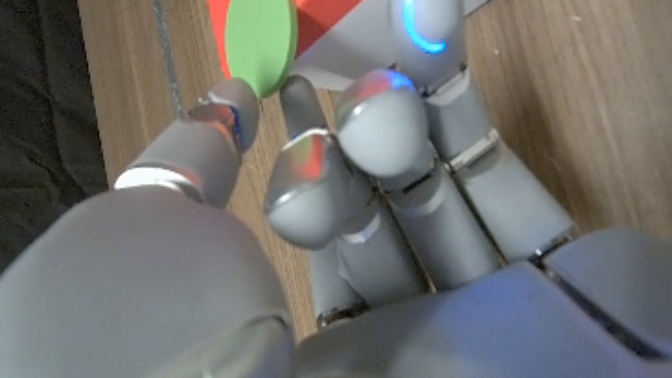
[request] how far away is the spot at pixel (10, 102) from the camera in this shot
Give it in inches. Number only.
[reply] 21.9
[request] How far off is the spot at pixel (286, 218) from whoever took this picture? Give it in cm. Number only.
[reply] 7.5
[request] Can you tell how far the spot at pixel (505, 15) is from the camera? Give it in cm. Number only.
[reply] 17.0
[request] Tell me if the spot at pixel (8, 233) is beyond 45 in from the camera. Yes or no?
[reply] No
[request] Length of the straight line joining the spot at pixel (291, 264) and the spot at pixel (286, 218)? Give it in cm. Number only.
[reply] 21.7
